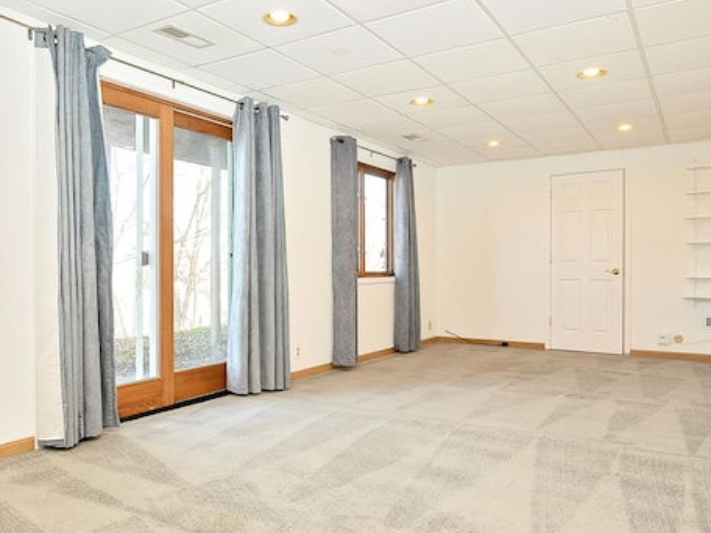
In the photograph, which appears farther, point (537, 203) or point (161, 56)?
point (537, 203)

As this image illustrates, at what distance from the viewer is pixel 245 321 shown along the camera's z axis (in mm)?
4563

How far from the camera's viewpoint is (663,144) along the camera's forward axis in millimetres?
6629

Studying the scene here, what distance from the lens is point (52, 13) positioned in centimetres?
321

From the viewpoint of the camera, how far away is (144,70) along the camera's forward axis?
13.0 ft

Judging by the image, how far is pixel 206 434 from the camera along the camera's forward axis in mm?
3513

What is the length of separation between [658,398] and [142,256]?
395 centimetres

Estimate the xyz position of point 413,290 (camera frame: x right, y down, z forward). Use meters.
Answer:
(0.68, 0.29, 6.98)

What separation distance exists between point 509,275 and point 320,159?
3.19 m

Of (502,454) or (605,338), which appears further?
(605,338)

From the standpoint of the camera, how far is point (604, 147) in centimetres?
677

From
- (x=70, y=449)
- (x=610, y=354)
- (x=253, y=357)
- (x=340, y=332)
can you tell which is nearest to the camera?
(x=70, y=449)

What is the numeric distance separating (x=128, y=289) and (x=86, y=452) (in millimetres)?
1184

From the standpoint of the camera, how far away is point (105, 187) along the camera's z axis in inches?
138

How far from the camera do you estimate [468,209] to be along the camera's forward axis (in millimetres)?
7902

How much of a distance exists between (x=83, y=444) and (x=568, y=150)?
5.89 metres

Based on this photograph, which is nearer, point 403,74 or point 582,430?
point 582,430

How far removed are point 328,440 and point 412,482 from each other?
2.60 feet

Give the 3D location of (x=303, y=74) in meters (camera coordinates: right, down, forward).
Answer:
(-0.37, -1.37, 4.27)

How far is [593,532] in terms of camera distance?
223 cm

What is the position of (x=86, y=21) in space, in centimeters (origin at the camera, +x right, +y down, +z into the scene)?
(-150, -136, 332)

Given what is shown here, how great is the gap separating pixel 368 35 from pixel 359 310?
332 centimetres

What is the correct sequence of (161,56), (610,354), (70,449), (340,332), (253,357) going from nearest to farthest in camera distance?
(70,449), (161,56), (253,357), (340,332), (610,354)
